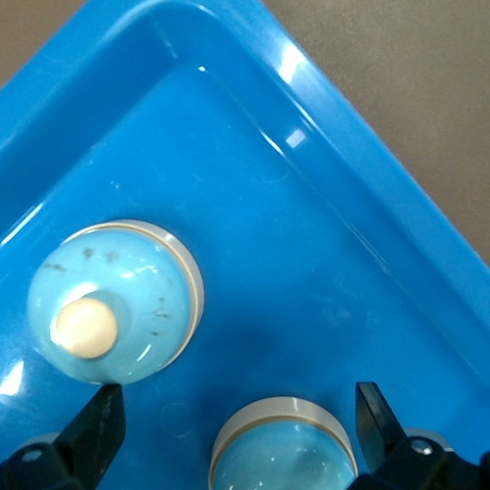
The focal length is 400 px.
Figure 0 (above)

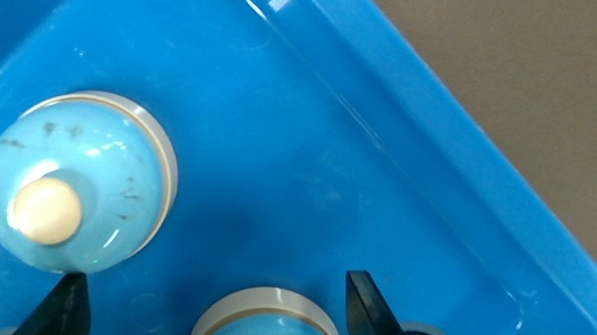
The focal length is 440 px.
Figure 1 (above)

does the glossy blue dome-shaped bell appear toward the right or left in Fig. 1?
left

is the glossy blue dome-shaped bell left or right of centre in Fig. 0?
left

